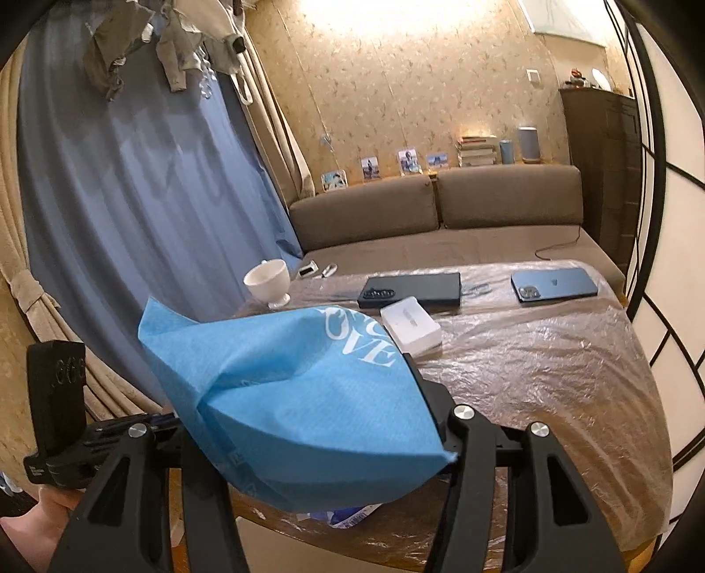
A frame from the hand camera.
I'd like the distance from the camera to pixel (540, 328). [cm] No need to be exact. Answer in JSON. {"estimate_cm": 29}
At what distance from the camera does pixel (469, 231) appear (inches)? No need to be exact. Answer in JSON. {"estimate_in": 58}
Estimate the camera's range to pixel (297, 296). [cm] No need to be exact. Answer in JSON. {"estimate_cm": 54}
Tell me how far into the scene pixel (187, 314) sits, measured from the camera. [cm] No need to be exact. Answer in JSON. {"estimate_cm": 108}
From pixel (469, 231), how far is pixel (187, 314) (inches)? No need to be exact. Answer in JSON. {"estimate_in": 62}
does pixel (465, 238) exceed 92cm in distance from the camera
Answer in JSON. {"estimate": true}
